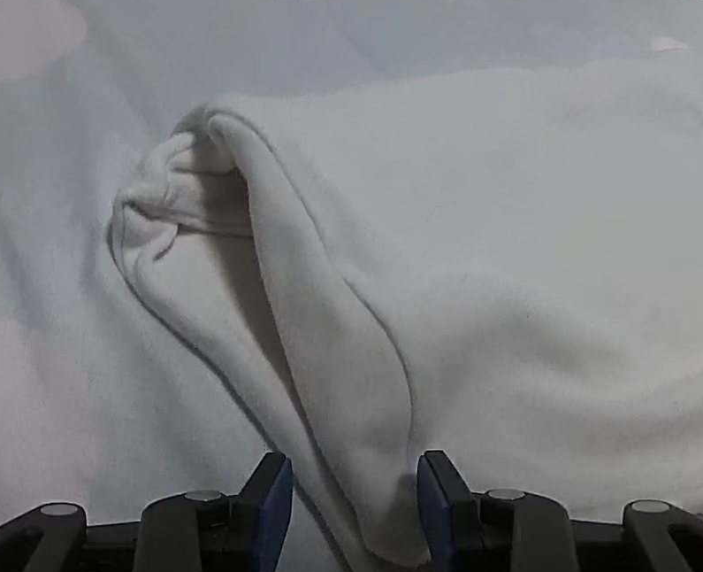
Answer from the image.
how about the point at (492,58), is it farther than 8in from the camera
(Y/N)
Y.
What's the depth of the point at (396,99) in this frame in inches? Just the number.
9.2
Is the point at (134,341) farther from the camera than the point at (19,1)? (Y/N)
N.
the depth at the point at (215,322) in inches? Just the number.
7.2
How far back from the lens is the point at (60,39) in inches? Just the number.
9.6
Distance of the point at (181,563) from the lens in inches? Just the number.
3.1
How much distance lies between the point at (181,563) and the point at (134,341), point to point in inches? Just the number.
4.2
